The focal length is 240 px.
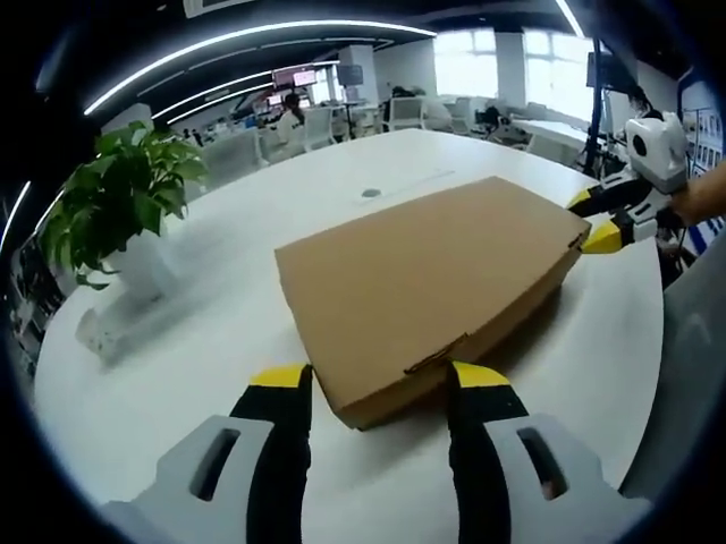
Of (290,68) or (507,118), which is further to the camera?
(507,118)

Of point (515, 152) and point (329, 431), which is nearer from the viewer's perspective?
point (329, 431)

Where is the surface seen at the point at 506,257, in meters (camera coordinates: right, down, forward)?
(0.103, -0.004, 0.166)

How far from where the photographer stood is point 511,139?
3.619 m

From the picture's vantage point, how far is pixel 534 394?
0.513 feet

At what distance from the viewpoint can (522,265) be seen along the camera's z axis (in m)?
0.156

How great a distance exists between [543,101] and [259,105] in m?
6.683

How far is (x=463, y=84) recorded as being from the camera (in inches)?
160.08

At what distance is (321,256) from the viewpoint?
18.9 cm

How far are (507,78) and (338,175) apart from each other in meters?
5.229

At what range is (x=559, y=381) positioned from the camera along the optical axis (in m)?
0.157

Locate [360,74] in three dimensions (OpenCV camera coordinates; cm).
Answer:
(-21.5, -305.3, 302.4)

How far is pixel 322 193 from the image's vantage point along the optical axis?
527 millimetres

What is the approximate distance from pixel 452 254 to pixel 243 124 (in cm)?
598.6

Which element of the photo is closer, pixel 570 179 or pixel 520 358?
pixel 520 358

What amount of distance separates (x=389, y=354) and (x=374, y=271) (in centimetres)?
6.6

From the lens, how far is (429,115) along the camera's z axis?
2.764m

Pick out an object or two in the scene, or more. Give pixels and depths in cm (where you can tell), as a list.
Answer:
- round white table (170, 385)
- closed brown cardboard shoe box (431, 272): 16.3 cm
- potted green plant (119, 204)
